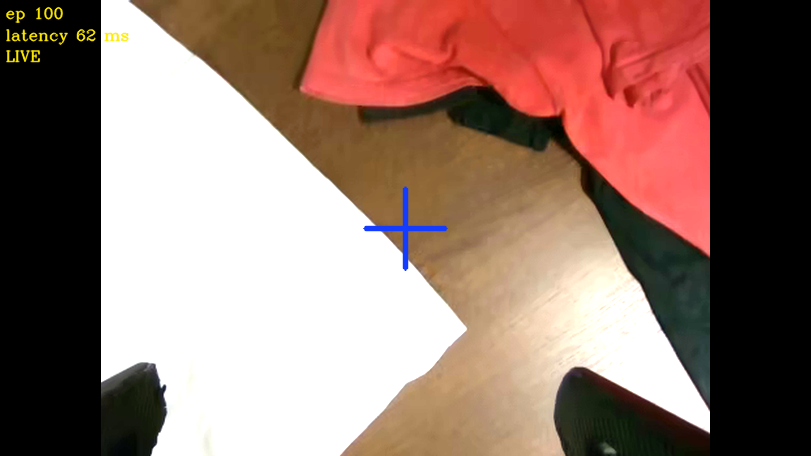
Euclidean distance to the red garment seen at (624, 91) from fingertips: 350 mm
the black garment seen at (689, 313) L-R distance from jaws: Right: 271 mm
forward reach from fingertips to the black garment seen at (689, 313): 217 mm
